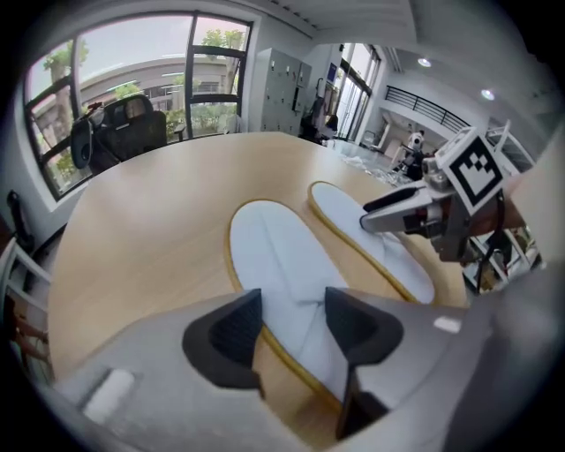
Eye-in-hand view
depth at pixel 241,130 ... 201.6 cm
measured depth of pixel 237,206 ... 18.1 cm
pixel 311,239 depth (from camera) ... 13.1 cm
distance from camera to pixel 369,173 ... 41.6 cm
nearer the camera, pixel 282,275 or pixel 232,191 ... pixel 282,275
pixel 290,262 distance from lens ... 11.5 cm
